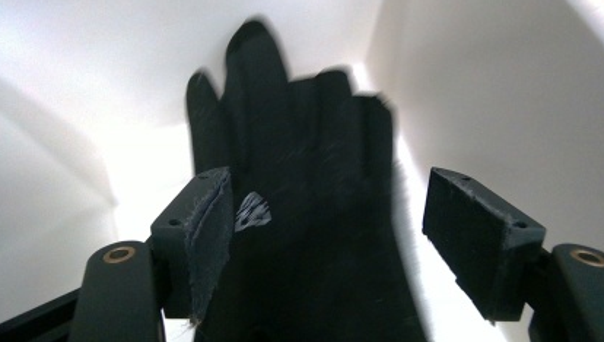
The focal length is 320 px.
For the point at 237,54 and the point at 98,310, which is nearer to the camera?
the point at 98,310

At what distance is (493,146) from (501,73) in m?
0.040

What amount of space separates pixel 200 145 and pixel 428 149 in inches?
6.39

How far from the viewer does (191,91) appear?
0.225 m

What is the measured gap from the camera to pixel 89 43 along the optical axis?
17.0 centimetres

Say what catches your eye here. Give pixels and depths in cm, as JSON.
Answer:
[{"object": "black glove", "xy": [299, 214], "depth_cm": 22.0}]

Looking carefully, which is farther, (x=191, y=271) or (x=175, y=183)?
(x=175, y=183)

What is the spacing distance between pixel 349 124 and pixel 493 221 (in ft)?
0.576

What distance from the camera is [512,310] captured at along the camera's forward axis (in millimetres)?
74

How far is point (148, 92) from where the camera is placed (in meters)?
0.210

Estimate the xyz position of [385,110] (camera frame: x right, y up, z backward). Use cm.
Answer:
(6.6, 4.8, -24.8)

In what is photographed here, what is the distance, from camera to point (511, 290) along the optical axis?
7.3 centimetres

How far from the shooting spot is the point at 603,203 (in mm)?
136

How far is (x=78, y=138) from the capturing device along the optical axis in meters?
0.216

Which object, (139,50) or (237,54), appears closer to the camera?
(139,50)

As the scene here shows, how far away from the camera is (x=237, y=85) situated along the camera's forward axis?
0.228 meters

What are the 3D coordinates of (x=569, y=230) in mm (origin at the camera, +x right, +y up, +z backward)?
(128, -28, -150)

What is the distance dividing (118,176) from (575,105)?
0.269m
